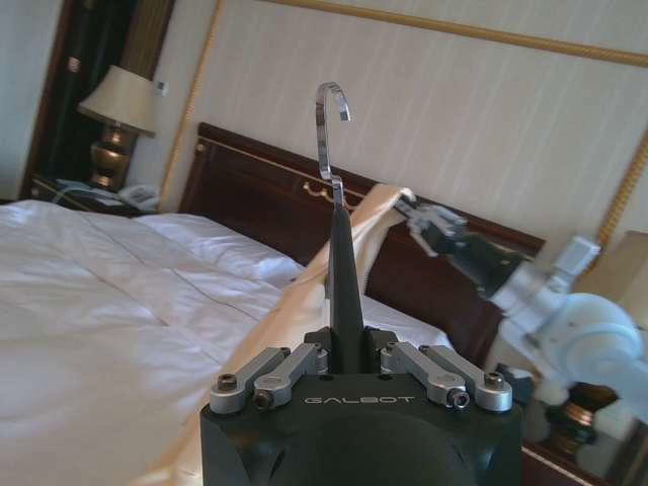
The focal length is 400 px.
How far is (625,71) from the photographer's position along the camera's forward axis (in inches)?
62.96

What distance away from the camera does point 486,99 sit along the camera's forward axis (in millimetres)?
1793

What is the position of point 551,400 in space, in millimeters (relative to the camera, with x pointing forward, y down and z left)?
(1520, 583, -863)

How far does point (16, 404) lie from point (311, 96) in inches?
75.76

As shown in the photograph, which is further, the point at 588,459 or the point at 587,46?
the point at 587,46

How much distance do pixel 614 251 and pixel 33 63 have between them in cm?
394.9

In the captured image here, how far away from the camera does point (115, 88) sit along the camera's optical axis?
2.303 metres

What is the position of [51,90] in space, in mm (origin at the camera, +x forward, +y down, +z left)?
(3127, -1252, 2177)

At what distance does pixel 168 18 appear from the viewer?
2.582 meters

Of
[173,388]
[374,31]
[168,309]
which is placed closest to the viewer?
[173,388]

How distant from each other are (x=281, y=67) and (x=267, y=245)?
3.279 ft

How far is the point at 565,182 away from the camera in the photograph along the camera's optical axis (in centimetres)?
166.7

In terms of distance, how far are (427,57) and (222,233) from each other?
1.347 metres

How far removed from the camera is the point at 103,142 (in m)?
2.434

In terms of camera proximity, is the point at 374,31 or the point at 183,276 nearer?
the point at 183,276

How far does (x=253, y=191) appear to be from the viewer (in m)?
2.237

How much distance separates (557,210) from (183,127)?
7.039ft

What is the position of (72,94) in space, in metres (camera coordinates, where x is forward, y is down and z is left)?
(3.233, -1.261, 2.077)

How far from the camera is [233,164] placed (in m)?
2.293

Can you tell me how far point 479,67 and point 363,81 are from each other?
55.0 cm

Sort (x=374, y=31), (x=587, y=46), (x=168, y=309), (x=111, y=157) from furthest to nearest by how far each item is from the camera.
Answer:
(x=111, y=157), (x=374, y=31), (x=587, y=46), (x=168, y=309)

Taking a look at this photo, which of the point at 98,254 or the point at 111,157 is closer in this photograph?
the point at 98,254

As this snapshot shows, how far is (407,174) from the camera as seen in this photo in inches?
75.94
